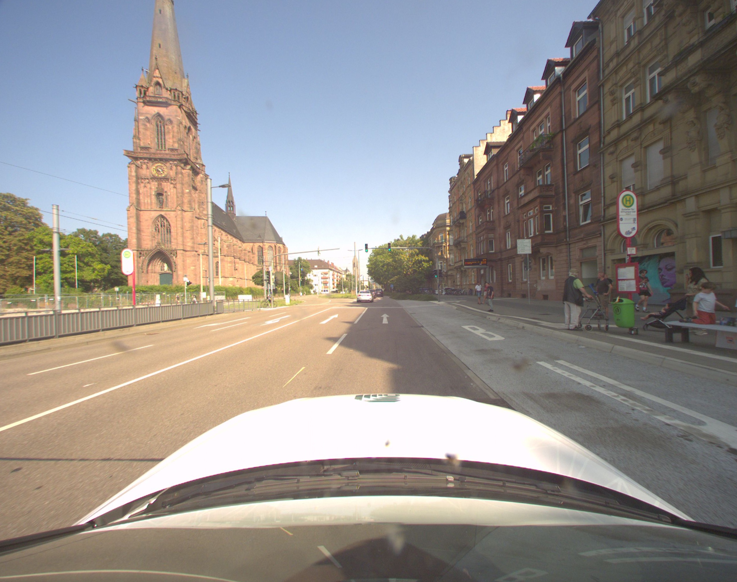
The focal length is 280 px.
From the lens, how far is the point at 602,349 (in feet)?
19.3

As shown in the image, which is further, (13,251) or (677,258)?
(13,251)

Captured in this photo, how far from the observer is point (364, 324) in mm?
12204

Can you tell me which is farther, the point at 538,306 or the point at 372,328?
the point at 538,306

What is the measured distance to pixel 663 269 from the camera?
13.8 metres

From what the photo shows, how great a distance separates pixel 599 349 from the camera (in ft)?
19.5

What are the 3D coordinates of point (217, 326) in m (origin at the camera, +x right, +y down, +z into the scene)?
(-7.48, 1.79, 13.25)

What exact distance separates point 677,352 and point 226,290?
62.8 meters

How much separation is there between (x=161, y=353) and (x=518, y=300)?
23.3 m

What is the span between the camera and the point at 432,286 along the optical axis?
240 feet

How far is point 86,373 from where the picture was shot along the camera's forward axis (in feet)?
18.1

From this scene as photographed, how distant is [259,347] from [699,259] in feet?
56.3

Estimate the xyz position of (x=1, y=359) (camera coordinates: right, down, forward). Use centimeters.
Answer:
(-1006, 187, 745)

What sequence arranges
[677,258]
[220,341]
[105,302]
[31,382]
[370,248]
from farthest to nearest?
1. [105,302]
2. [370,248]
3. [677,258]
4. [220,341]
5. [31,382]

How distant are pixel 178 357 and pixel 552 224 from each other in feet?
77.7

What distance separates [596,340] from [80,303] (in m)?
62.1

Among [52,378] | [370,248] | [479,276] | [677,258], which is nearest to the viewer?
[52,378]

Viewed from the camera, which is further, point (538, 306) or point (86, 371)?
point (538, 306)

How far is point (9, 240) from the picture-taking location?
42727mm

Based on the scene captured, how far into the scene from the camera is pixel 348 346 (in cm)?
747

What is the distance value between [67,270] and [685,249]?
72.3m

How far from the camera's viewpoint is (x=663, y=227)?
1330cm

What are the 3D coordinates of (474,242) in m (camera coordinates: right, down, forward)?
(14.29, -6.52, 38.87)
